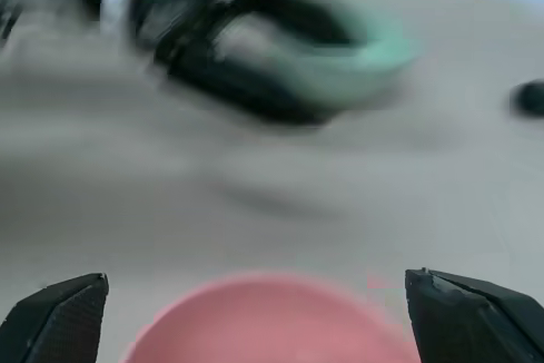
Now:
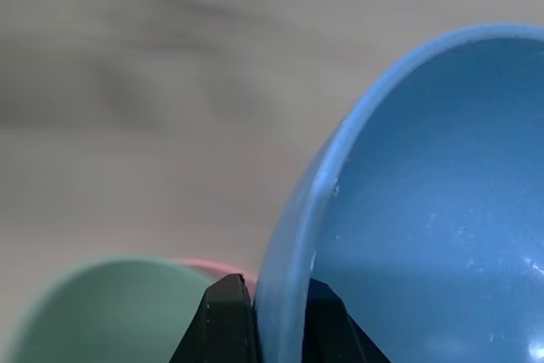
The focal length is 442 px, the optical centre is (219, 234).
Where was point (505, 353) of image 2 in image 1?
out of view
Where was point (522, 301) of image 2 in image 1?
out of view
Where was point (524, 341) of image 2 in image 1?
out of view
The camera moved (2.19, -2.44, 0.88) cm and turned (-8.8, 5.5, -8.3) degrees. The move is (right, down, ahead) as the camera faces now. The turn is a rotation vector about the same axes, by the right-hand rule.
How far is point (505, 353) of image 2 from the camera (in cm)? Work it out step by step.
In image 1: out of view, so can't triangulate
Depth by eye ≈ 13.4 cm
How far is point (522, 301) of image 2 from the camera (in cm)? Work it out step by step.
In image 1: out of view, so can't triangulate
Depth by eye ≈ 13.7 cm
